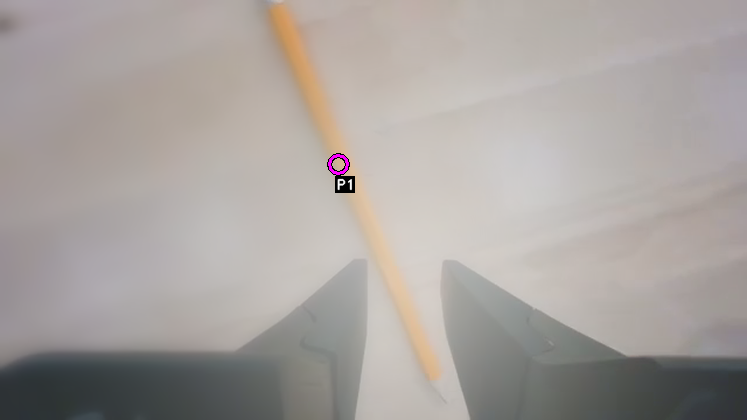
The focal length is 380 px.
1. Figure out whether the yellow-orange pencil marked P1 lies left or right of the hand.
The answer is left.
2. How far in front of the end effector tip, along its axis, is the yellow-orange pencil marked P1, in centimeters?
Approximately 5.0 cm.
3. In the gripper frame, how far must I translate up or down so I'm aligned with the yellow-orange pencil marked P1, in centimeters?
Around 2.3 cm up, I think.
